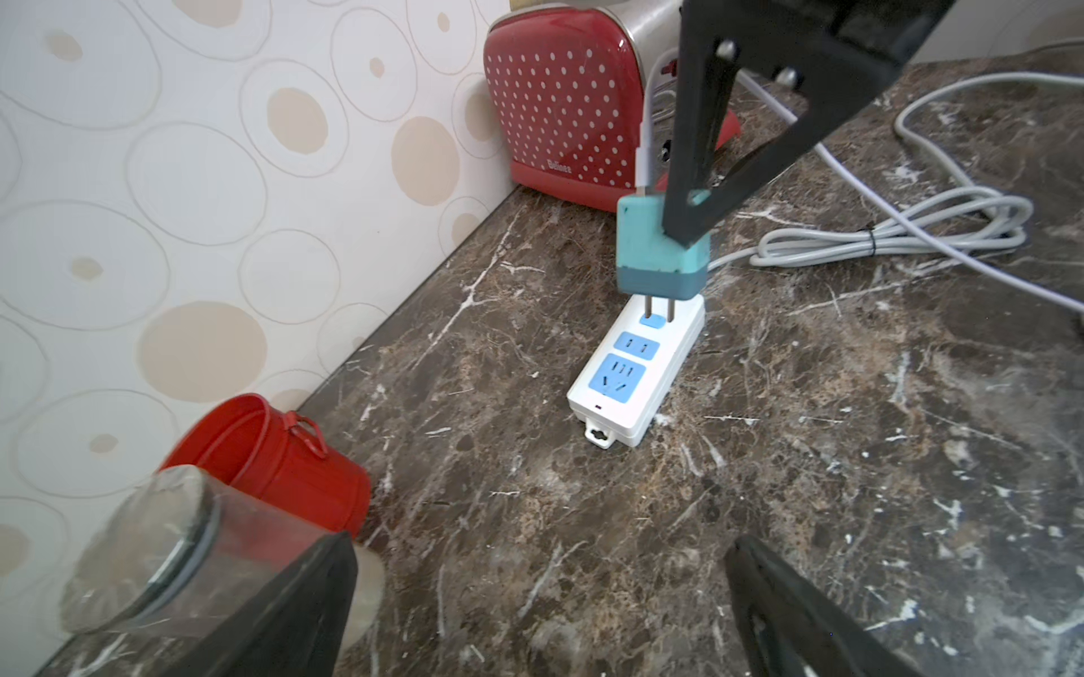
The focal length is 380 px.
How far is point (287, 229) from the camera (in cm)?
42.8
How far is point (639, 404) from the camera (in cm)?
27.1
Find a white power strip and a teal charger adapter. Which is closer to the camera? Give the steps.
White power strip: pixel (619, 391), depth ≈ 28.2 cm
Teal charger adapter: pixel (660, 269), depth ≈ 18.3 cm
Compare the depths: 18.3 < 28.2
Closer: teal charger adapter
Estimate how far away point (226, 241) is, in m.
0.392
